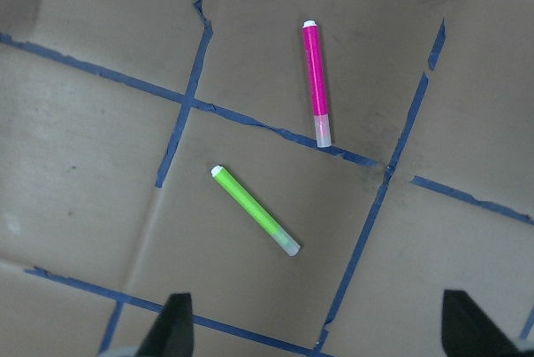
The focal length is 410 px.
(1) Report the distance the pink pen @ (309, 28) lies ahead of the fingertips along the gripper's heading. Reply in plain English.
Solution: 281 millimetres along the approach axis.
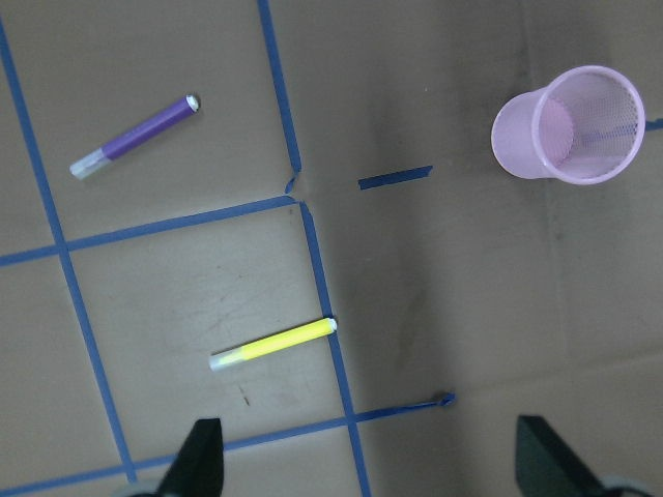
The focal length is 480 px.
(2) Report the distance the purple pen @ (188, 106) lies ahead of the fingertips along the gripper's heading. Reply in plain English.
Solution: 296 millimetres along the approach axis.
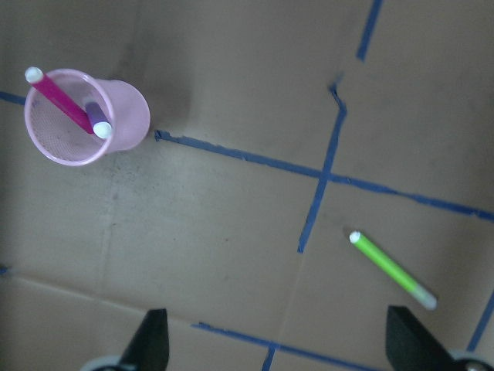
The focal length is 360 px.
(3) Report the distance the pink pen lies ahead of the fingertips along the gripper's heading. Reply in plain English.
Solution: 165 millimetres along the approach axis.
